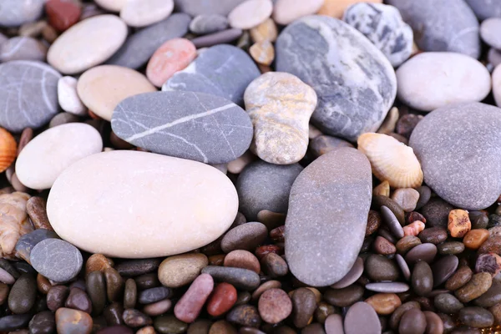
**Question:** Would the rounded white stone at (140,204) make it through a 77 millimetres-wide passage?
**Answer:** yes

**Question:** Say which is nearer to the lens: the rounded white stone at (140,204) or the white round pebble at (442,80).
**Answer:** the rounded white stone

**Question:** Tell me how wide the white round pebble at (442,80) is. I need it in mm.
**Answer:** approx. 26 millimetres

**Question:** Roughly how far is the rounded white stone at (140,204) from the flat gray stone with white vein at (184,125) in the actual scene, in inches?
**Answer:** approx. 1.6 inches

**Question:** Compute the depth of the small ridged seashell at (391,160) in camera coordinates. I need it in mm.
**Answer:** approx. 280 millimetres

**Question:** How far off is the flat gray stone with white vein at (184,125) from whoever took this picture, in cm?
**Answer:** approx. 27.9 centimetres

